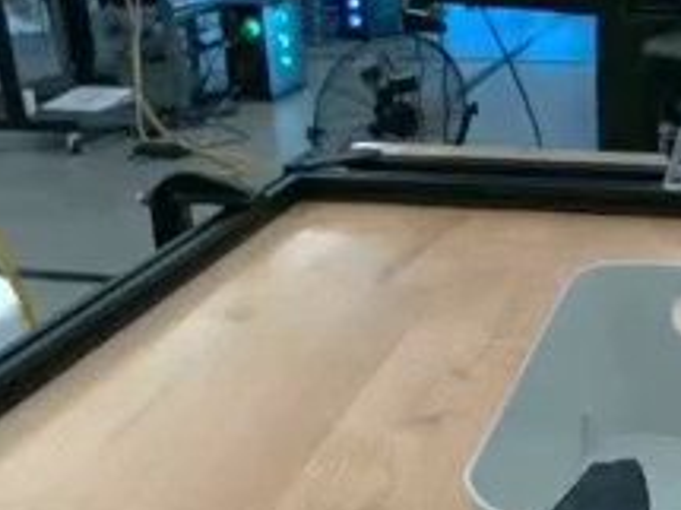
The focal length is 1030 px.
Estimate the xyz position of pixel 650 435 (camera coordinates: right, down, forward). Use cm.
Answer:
(13.1, 7.6, 41.7)

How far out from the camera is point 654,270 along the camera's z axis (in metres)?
0.397

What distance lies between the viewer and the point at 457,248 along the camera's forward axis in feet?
2.293

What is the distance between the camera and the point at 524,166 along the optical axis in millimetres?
820

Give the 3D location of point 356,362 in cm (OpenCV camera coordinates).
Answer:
(1.0, 5.7, 54.7)

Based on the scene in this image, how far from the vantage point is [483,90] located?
356.4 cm

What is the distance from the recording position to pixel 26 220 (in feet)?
11.771

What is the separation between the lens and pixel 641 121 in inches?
44.26

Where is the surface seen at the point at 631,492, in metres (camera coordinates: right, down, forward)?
(0.027, 0.022, 0.090)

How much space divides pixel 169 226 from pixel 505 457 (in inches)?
19.35

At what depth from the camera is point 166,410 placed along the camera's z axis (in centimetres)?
52.0

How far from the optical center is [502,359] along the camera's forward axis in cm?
53.3

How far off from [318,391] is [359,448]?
62 mm

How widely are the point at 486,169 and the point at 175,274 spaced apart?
276mm

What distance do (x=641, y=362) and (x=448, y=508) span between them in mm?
99

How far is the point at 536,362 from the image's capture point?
1.213ft
